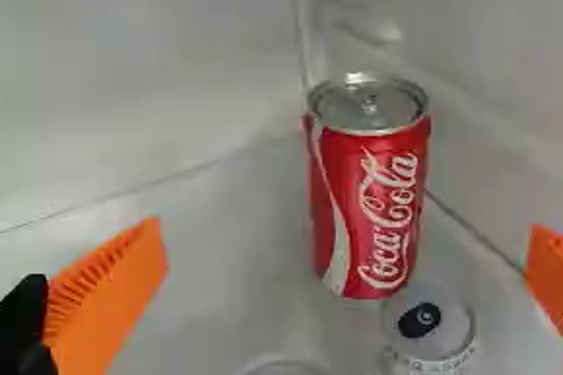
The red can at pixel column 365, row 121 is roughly 5.1 centimeters across.
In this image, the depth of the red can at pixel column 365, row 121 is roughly 19.0 centimeters.
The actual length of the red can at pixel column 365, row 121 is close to 11.0 centimeters.
